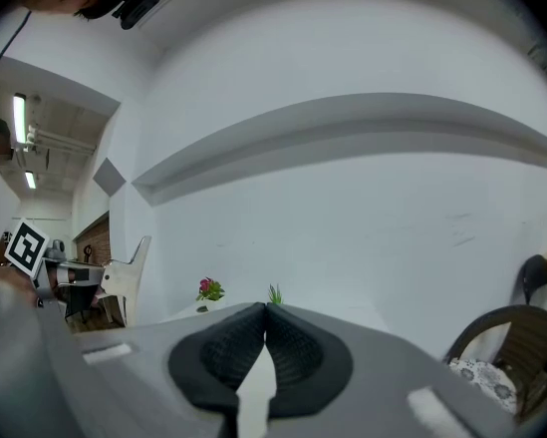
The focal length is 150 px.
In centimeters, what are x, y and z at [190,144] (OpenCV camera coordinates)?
(-35.2, -32.7, 56.4)

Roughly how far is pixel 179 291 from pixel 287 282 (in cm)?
66.1

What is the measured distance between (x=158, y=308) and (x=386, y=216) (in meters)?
1.35

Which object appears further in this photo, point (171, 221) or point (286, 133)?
point (171, 221)

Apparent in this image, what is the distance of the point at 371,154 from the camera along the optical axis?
510 millimetres

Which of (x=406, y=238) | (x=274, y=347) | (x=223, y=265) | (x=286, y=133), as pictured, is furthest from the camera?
(x=223, y=265)

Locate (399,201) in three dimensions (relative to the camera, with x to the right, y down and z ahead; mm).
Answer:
(468, -72, 472)

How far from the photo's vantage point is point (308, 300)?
0.54m

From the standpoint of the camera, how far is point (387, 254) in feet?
1.55

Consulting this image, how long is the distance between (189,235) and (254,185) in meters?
0.44

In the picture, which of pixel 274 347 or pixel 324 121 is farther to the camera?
pixel 324 121

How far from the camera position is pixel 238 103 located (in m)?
0.50

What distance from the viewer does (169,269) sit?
2.545 feet

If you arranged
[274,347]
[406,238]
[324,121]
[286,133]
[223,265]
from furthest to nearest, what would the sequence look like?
[223,265], [286,133], [324,121], [406,238], [274,347]

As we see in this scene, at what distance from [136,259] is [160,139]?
2.507ft

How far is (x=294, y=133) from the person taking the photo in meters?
0.60

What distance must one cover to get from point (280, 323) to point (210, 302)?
1.963 ft

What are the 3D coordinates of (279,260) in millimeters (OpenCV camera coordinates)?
(25, 167, 584)

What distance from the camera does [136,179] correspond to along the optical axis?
711 mm

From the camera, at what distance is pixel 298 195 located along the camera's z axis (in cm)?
58.1

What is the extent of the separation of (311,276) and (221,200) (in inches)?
20.41

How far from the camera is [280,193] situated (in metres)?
0.60

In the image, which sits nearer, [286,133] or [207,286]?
[207,286]
